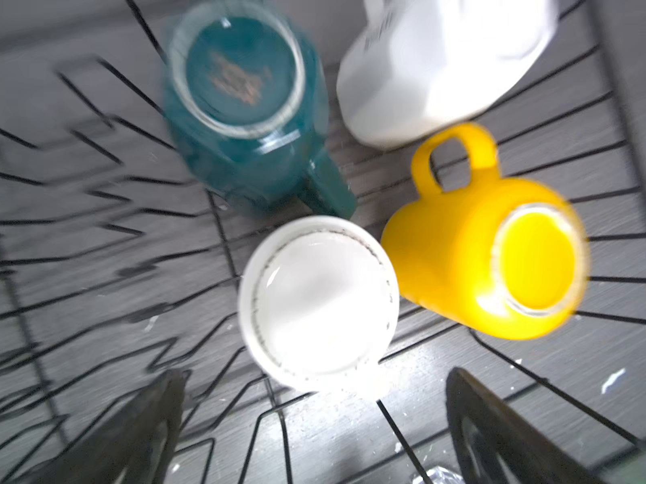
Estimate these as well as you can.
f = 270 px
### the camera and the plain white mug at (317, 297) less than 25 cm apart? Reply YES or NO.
YES.

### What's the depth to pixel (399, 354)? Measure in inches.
Estimated at 10.1 in.

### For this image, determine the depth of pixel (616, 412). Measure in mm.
Roughly 300 mm from the viewpoint.

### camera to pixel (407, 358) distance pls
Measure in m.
The camera is 0.259 m from pixel (407, 358).

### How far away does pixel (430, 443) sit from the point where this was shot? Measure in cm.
Roughly 26.4 cm.

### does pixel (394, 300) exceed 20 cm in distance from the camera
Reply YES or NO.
NO.

